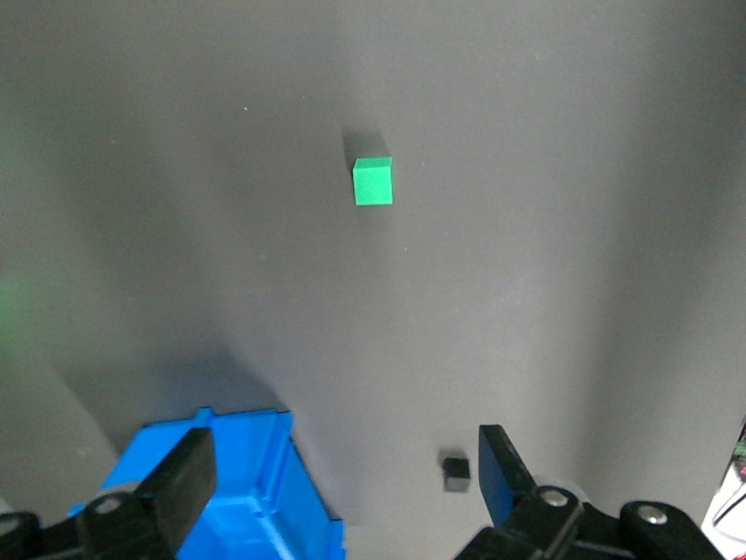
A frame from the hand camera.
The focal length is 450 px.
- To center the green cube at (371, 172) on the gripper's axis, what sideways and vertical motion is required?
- right 5 mm, up 144 mm
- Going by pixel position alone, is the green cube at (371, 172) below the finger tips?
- no
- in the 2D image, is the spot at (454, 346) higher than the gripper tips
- yes
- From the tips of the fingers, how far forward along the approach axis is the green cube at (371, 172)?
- approximately 272 mm
